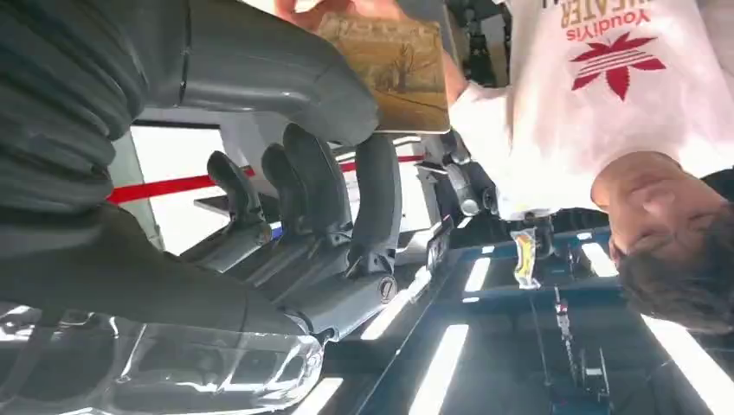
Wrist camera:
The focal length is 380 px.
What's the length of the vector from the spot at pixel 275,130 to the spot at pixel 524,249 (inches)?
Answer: 56.1
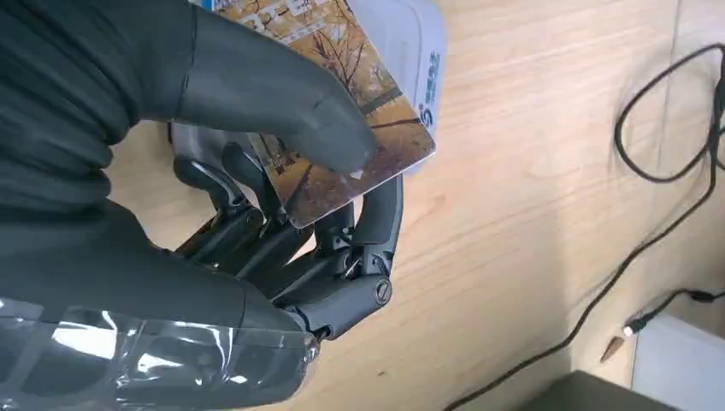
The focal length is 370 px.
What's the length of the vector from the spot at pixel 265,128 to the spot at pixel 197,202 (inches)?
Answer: 4.4
